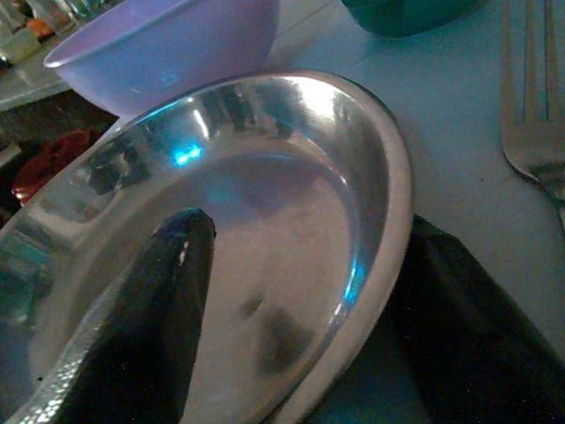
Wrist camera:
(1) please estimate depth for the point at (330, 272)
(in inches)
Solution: 4.4
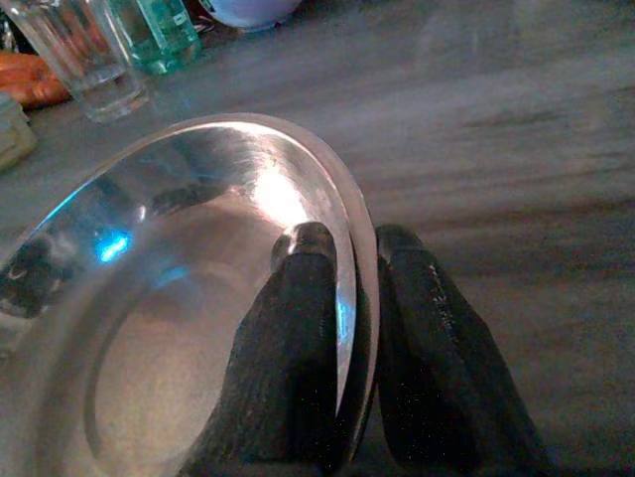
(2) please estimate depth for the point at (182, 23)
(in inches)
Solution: 15.7
